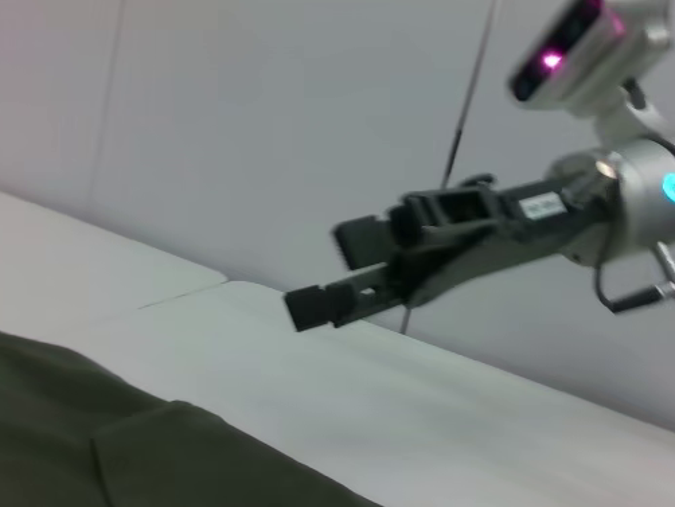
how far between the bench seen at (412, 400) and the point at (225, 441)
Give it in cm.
24.0 centimetres
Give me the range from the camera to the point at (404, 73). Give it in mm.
798 millimetres
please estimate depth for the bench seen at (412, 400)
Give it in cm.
64.8 centimetres
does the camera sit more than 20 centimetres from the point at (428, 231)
Yep
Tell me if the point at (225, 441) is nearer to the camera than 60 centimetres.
Yep
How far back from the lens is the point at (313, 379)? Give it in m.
0.634 metres
